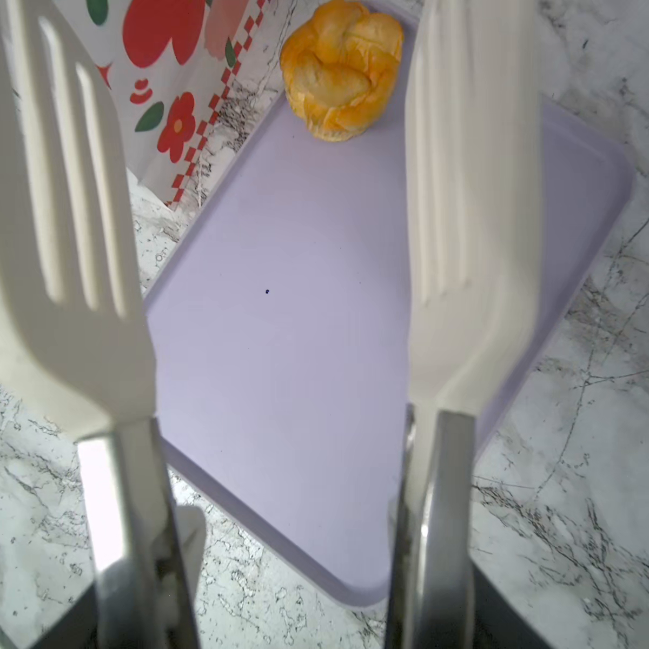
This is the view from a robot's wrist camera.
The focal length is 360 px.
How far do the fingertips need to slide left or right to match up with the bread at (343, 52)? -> right 1.2 in
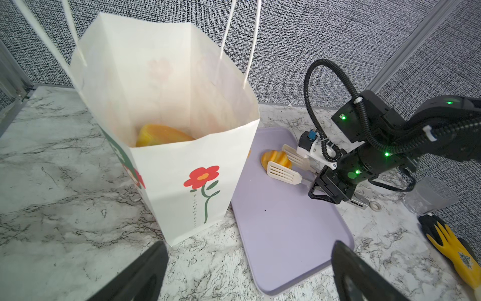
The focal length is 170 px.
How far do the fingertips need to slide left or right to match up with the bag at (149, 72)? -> left 5.8 in
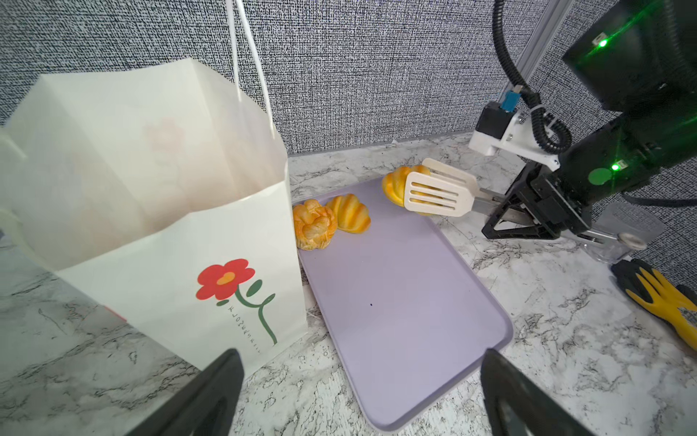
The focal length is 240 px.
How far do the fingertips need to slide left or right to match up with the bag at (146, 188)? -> left 9.5 in
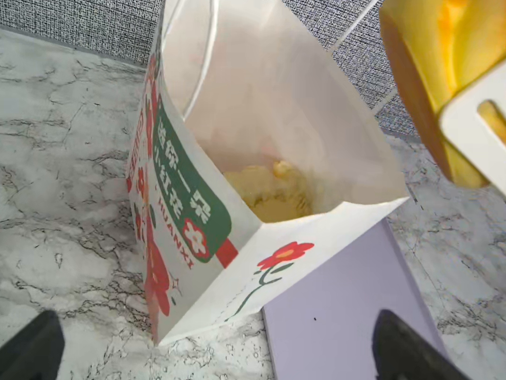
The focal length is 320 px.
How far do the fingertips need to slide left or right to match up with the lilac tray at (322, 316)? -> right 5.6 in
